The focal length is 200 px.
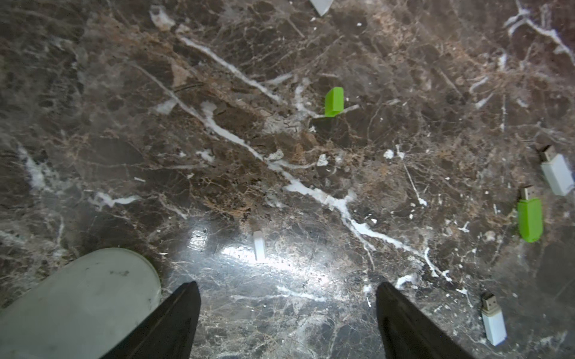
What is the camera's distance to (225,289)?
16.2cm

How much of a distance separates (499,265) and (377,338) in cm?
15.3

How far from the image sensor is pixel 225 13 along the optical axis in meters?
0.147

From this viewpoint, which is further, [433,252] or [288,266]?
[433,252]

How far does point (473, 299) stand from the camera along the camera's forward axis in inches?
8.33

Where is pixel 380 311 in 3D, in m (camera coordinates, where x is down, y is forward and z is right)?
(0.055, 0.089, 0.042)

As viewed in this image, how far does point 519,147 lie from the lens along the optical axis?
8.16 inches

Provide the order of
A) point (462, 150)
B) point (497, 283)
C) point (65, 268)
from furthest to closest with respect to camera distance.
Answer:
point (497, 283), point (462, 150), point (65, 268)

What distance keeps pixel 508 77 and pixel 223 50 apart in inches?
10.69

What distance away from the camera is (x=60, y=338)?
0.287 feet

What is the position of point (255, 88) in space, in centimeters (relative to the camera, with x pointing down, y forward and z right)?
(-6.6, 15.5, -2.3)

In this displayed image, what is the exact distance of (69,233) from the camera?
14.0 cm

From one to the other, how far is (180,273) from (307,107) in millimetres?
158

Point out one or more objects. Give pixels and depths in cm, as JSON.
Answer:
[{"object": "small white cap", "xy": [258, 245], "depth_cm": 16.4}, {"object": "pale jar", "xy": [78, 304], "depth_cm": 10.0}, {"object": "green cap", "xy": [334, 102], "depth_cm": 14.9}]

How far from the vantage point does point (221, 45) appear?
0.148m

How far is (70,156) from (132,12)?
3.97 inches

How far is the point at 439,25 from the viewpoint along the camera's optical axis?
0.180 m

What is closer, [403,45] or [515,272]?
[403,45]
